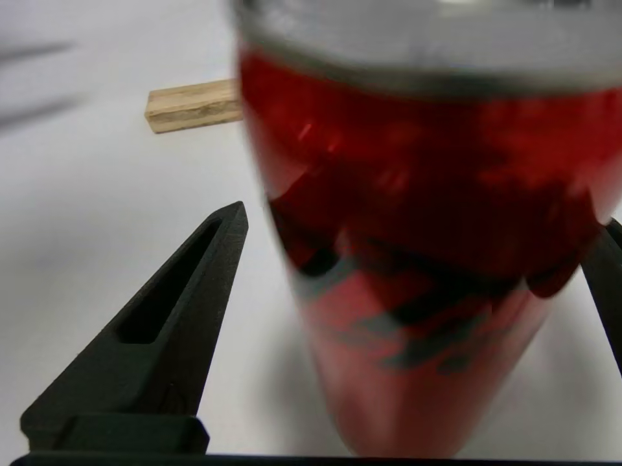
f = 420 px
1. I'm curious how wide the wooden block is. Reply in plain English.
1.2 inches, roughly.
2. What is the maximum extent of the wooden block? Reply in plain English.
About 2.5 inches.
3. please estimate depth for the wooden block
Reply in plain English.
Close to 11.7 inches.
